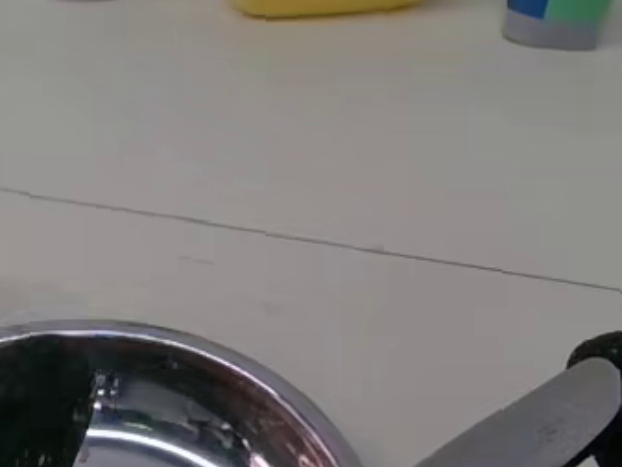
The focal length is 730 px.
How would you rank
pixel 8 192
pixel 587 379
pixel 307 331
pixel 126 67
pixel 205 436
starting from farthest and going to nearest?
pixel 126 67, pixel 8 192, pixel 307 331, pixel 205 436, pixel 587 379

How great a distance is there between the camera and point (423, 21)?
18.90 inches

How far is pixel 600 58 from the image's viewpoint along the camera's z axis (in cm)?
44.3

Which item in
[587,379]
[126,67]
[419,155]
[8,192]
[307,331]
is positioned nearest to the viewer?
[587,379]

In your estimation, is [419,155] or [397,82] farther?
[397,82]

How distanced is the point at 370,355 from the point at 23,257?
0.129 metres

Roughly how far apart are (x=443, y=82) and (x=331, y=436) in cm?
28.0

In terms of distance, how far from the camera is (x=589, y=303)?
0.834 feet

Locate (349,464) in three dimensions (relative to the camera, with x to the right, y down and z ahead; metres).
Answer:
(0.009, 0.051, 0.158)

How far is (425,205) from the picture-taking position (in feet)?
0.984

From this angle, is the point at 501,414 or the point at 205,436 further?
the point at 205,436

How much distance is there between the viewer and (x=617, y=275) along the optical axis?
269 millimetres

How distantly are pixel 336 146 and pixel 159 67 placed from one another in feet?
0.407

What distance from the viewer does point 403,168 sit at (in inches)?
12.75

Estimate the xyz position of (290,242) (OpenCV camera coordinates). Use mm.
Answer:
(-8, 4, 272)

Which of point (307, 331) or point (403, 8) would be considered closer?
point (307, 331)

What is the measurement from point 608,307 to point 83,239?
18.8cm

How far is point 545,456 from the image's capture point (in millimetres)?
89

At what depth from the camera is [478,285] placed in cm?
25.8

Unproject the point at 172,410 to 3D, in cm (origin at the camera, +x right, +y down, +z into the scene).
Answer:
(-3.5, 4.5, 18.0)

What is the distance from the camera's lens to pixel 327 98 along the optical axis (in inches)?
14.91

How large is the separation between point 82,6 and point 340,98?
205mm

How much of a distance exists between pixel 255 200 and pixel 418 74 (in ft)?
0.515
